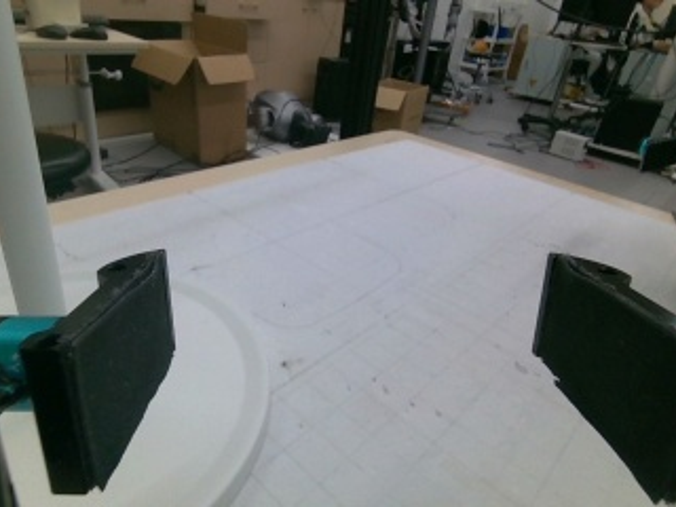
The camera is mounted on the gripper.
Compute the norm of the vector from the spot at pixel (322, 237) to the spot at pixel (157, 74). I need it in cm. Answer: The distance is about 204.6 cm.
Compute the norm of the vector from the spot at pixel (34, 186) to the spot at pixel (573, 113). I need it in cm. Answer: The distance is about 453.3 cm.
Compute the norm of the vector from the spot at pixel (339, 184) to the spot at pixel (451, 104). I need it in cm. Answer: The distance is about 369.3 cm.
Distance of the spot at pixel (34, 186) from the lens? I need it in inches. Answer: Around 6.5 in.
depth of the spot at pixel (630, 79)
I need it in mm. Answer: 3505 mm, roughly.
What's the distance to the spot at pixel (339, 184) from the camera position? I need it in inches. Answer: That's 21.7 in.
